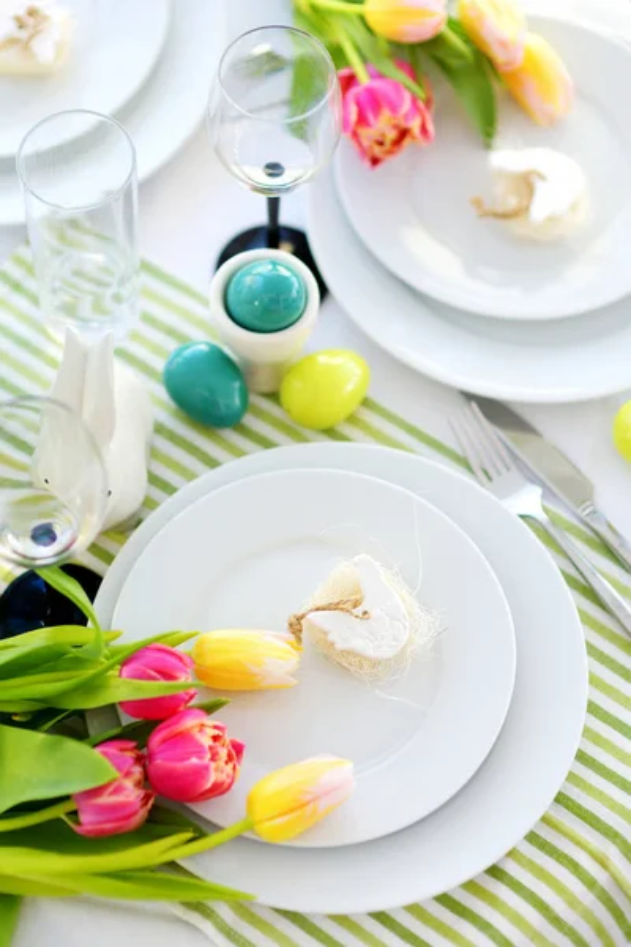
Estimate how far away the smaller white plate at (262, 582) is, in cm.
85.4
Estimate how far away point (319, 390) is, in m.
0.969
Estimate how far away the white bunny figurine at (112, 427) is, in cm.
88.3
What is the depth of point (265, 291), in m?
0.934
